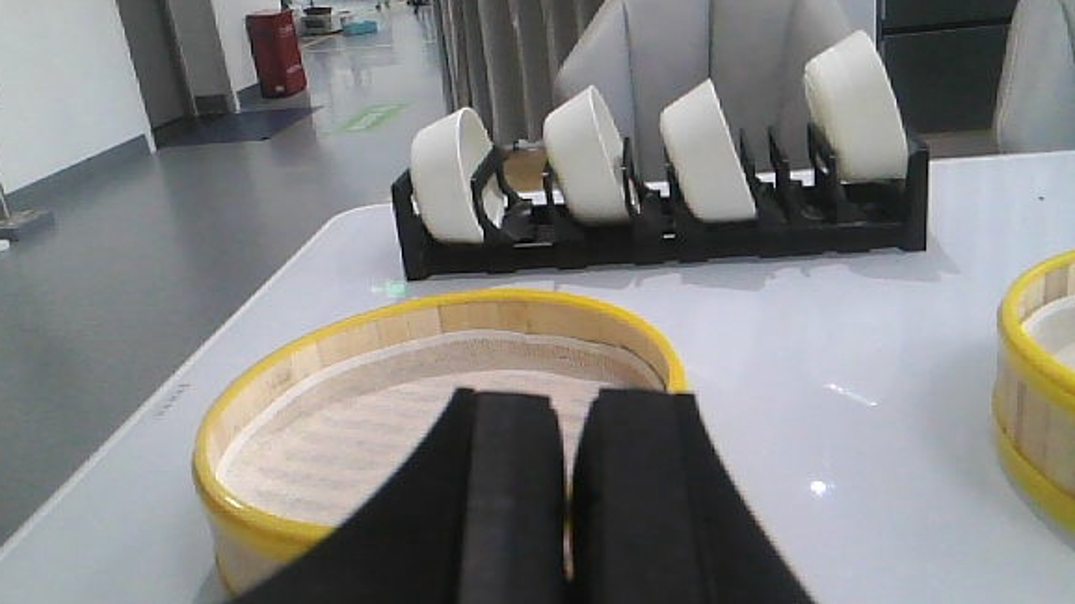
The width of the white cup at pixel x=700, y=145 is 5 cm.
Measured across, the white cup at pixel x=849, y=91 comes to 6 cm.
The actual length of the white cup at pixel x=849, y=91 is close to 10 cm.
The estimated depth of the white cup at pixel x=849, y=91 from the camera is 67 cm.
